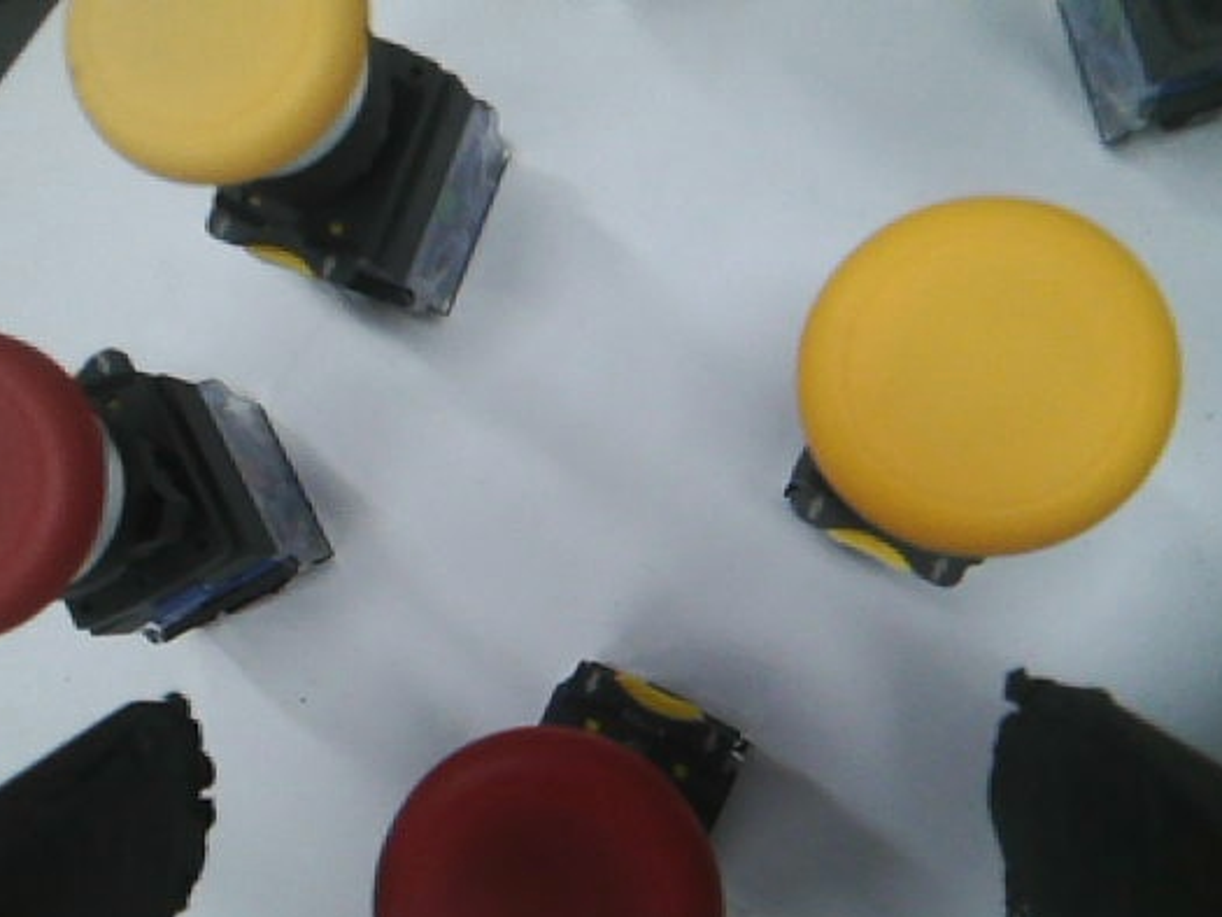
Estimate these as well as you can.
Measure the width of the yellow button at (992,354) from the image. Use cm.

I'd put it at 3.8 cm.

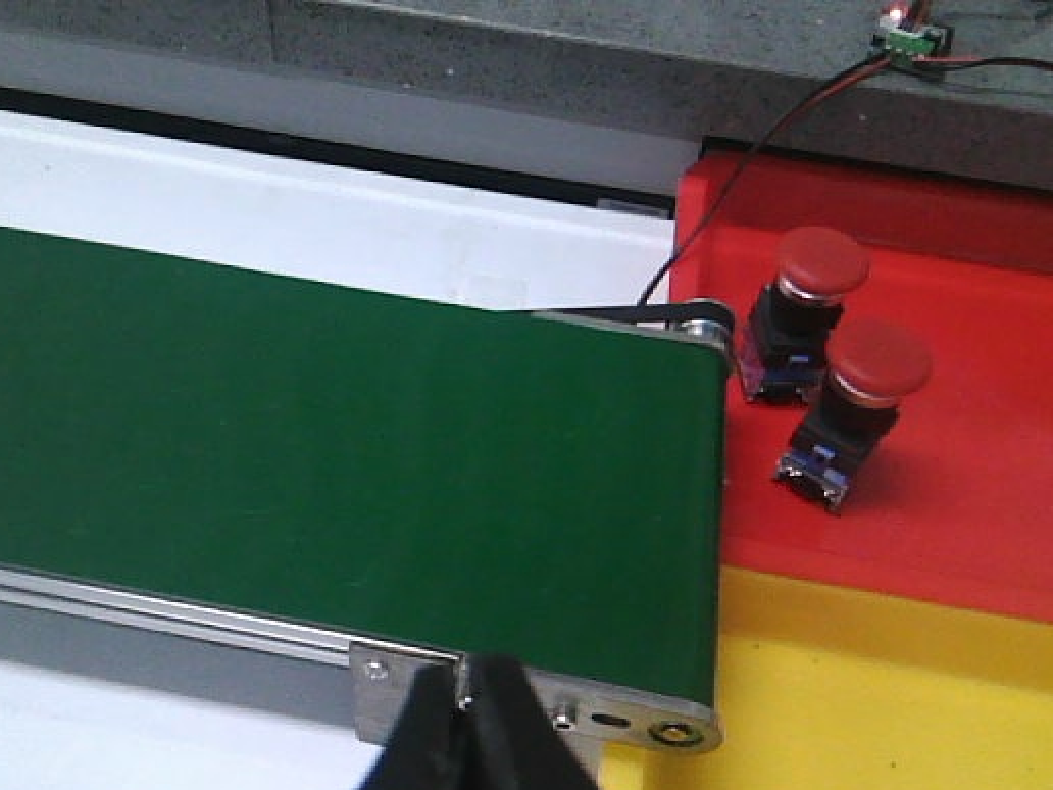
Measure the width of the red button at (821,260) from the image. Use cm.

I'd put it at 3.5 cm.

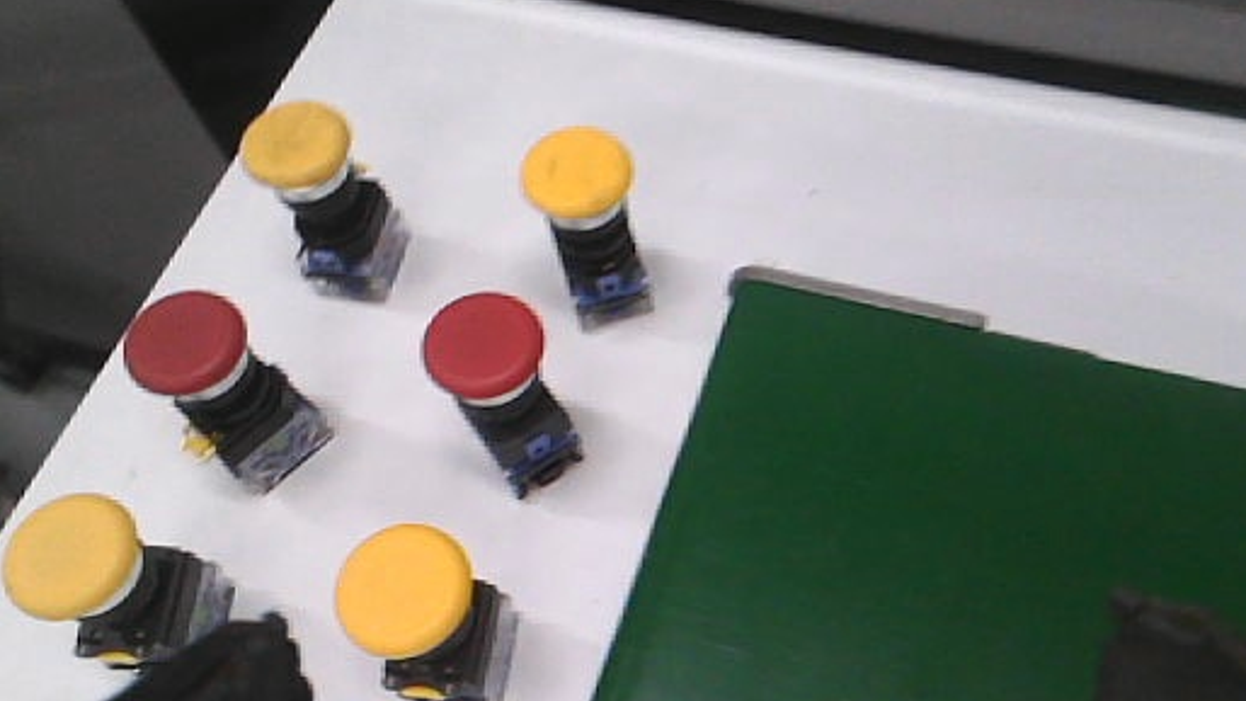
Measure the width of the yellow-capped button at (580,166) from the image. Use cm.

I'd put it at 3.6 cm.

